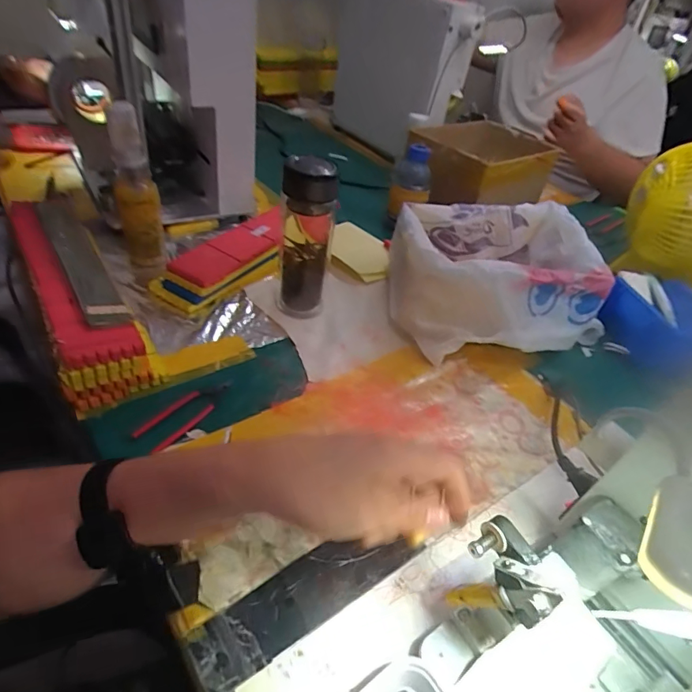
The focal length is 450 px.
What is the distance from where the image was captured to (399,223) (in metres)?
0.689

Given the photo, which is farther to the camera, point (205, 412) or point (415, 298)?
point (415, 298)

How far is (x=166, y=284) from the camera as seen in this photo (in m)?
0.665

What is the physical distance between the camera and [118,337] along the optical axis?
49.0 centimetres

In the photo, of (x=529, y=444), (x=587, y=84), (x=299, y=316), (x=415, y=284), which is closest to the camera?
(x=529, y=444)

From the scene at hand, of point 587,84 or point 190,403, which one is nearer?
point 190,403

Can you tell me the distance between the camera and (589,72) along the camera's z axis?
1.405 metres

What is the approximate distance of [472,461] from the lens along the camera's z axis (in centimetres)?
48.4

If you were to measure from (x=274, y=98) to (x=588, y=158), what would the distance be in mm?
1715

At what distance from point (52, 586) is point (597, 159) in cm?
149.3

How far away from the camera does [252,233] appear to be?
29.39 inches

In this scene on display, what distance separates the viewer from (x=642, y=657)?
1.111 ft

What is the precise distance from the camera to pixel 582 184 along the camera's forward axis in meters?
1.477

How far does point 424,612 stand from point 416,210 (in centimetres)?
53.7

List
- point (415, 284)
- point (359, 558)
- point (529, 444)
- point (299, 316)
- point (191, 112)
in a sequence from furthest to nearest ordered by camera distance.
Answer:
point (191, 112) → point (299, 316) → point (415, 284) → point (529, 444) → point (359, 558)

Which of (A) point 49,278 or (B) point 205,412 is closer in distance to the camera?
(B) point 205,412

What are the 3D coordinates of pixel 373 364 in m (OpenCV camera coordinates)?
(0.036, 0.025, 0.587)

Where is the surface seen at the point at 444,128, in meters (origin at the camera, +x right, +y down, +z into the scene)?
(0.247, -0.542, 1.117)

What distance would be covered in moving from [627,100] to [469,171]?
0.916 m

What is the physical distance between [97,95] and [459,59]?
92.0 cm

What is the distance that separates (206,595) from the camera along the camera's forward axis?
1.178 feet

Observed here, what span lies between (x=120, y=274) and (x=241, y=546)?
522 millimetres

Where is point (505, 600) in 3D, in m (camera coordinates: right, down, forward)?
(0.097, 0.155, 0.273)
